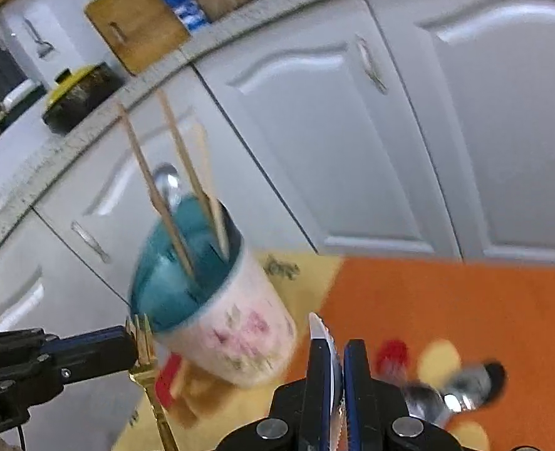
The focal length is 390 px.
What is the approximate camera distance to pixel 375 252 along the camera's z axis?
0.999 m

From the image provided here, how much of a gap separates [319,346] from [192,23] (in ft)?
3.839

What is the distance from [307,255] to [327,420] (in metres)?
0.355

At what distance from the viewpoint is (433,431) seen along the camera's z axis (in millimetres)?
70

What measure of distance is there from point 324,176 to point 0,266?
2.319ft

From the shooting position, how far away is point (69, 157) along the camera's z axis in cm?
62.4

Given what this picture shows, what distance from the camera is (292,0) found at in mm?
551

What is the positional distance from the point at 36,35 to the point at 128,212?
32.60 inches

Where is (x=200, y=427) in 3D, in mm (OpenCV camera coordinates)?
(-80, 191, 331)

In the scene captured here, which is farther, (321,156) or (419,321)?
(321,156)

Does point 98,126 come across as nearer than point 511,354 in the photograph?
No

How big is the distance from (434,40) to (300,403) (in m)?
0.570

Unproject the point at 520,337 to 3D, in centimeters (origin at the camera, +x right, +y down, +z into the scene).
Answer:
(17.6, 8.1, 23.2)

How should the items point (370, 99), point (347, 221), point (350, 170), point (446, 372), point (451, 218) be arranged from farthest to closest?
point (347, 221) > point (350, 170) > point (451, 218) > point (370, 99) > point (446, 372)

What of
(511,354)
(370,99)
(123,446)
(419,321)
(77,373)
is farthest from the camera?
(370,99)

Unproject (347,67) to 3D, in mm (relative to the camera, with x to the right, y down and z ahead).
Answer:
(115, -276, 626)

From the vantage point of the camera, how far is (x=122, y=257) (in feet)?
2.397

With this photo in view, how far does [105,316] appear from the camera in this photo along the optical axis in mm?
704

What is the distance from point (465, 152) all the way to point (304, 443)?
659 millimetres

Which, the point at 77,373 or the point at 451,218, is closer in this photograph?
the point at 77,373

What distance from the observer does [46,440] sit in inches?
22.89

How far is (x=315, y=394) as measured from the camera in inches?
3.43

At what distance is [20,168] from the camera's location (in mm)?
1003
